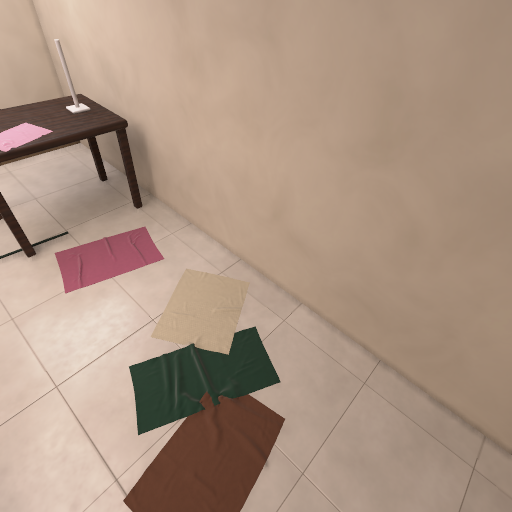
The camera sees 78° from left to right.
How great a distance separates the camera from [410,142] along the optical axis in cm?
120.6

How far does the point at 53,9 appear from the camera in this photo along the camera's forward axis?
2.562 m

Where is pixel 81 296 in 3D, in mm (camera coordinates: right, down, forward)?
(-1165, 270, 2102)

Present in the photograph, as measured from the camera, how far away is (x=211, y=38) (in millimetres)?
1612

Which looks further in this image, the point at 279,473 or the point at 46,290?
the point at 46,290

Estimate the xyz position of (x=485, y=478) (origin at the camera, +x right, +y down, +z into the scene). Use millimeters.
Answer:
(1105, 1072, 1516)

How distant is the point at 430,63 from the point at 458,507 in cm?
185.1

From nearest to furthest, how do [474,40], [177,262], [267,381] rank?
[474,40] < [267,381] < [177,262]

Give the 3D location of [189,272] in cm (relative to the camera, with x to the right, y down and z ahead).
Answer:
(-49.0, 12.2, 231.9)

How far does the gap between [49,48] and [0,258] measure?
82.42 inches

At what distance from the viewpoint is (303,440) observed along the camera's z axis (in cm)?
157.8

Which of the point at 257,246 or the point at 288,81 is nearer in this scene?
the point at 288,81

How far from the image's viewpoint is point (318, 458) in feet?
5.007

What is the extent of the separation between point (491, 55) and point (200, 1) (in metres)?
1.323

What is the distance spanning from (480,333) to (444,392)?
502 millimetres

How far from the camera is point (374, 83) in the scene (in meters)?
1.191

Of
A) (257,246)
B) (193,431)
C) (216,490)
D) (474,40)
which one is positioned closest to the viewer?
(474,40)

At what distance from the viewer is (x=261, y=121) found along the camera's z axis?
165.3 cm

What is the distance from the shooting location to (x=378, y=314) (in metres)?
1.752

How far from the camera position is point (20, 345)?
1828 mm

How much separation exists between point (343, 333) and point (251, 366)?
64.4 centimetres

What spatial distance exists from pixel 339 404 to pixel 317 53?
1.704 m
